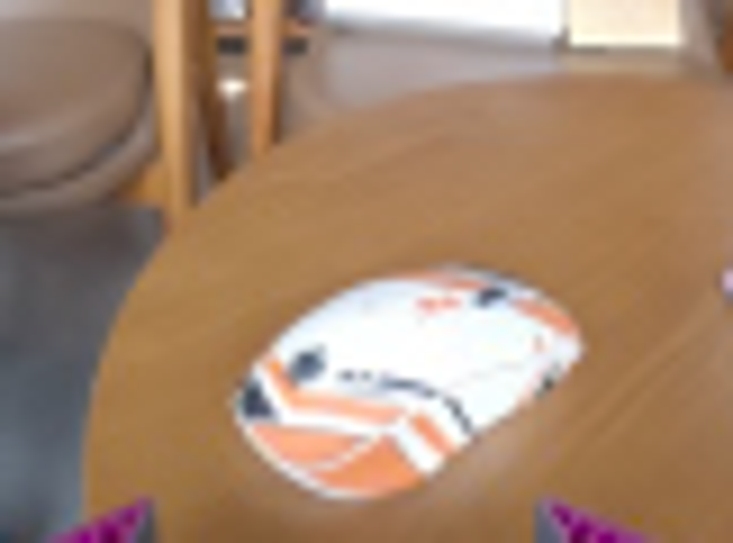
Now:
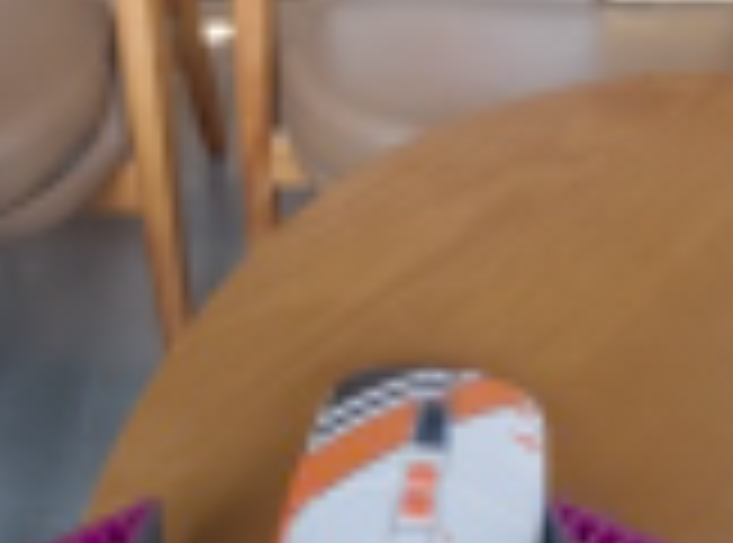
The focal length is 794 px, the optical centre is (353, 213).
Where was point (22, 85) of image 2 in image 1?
[72, 88]
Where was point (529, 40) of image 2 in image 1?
[491, 73]
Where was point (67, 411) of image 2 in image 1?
[79, 393]
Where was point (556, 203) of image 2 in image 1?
[474, 140]
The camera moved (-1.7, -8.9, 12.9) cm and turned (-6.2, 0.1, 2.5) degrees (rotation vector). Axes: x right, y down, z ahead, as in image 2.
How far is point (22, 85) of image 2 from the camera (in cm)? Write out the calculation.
Same point in image 1: (72, 88)
Lens distortion: too large to triangulate
Depth ~ 61.7 cm
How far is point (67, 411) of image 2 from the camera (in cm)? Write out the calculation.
Same point in image 1: (79, 393)
Lens distortion: too large to triangulate
Depth ~ 88.7 cm
